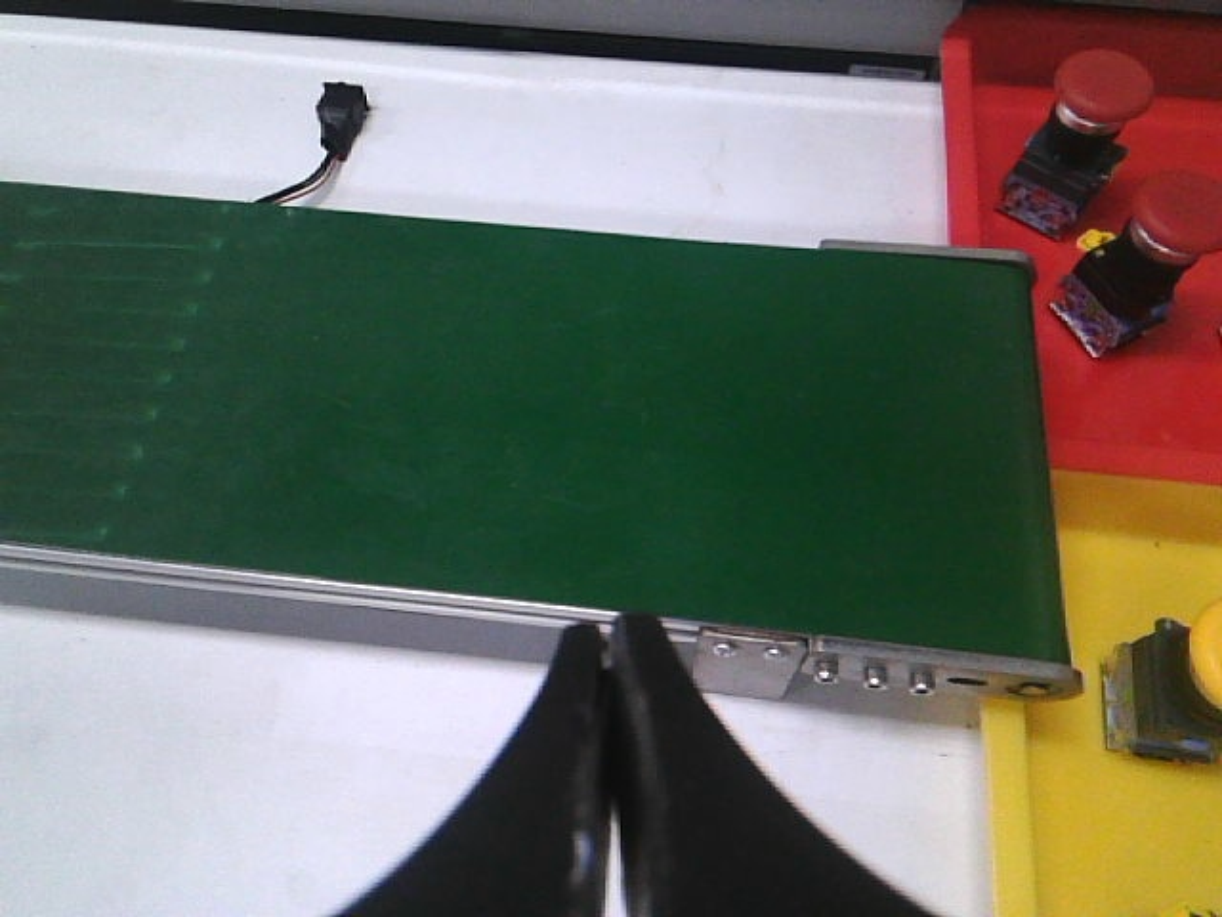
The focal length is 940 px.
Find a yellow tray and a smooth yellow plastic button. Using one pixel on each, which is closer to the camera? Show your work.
Yellow tray: at (1104, 831), depth: about 32.0 cm
Smooth yellow plastic button: at (1207, 631), depth: about 27.7 cm
Comparison: 27.7 < 32.0
Answer: smooth yellow plastic button
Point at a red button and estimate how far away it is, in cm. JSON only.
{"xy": [1104, 86], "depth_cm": 37.9}
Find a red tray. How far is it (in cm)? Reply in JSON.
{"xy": [1131, 411], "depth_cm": 39.5}
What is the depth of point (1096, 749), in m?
0.333
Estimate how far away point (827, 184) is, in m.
0.462
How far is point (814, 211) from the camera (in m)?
0.454
